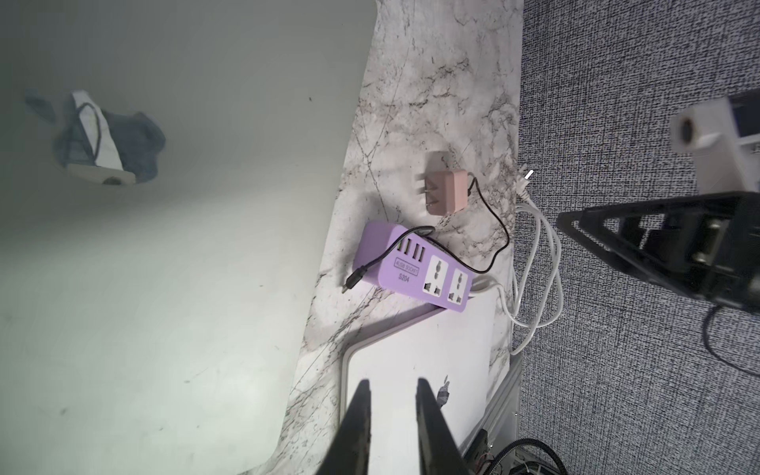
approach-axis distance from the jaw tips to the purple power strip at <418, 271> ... 132 millimeters
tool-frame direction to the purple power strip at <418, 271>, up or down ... down
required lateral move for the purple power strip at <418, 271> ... right
